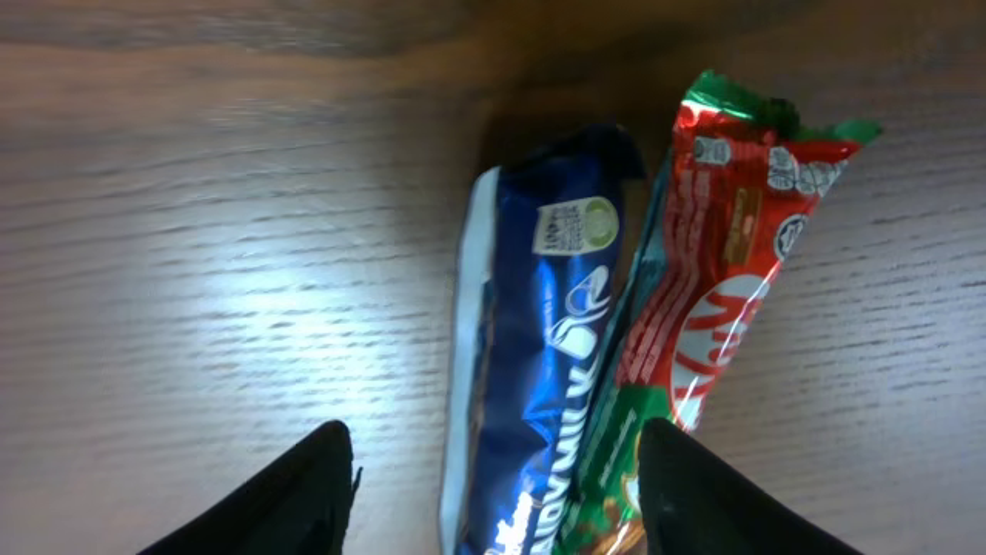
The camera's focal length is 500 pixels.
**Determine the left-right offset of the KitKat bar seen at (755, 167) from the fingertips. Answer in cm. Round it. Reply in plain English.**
The left/right displacement of the KitKat bar seen at (755, 167) relative to the tool tip is 5 centimeters right.

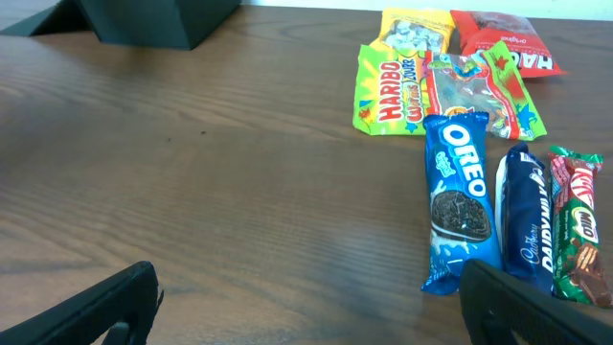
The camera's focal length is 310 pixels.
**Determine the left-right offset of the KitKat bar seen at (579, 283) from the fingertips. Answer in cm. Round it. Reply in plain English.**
The left/right displacement of the KitKat bar seen at (579, 283) relative to the tool tip is 18 centimeters right.

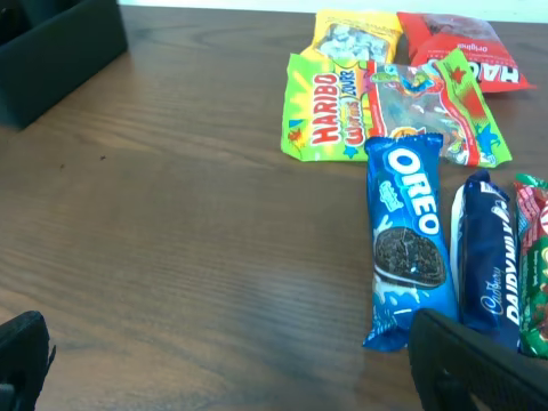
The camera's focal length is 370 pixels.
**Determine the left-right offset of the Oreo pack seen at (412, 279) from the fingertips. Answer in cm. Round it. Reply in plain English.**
The left/right displacement of the Oreo pack seen at (412, 279) relative to the tool tip is 10 centimeters right.

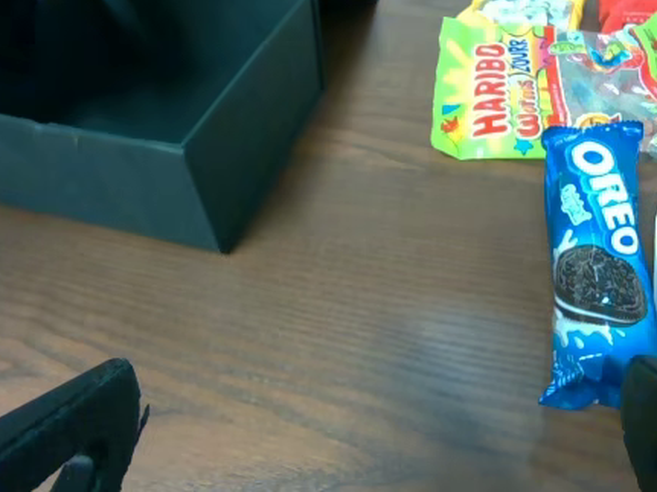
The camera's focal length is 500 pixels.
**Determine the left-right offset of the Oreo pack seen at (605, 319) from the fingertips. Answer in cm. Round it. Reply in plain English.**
The left/right displacement of the Oreo pack seen at (605, 319) relative to the tool tip is 9 centimeters right.

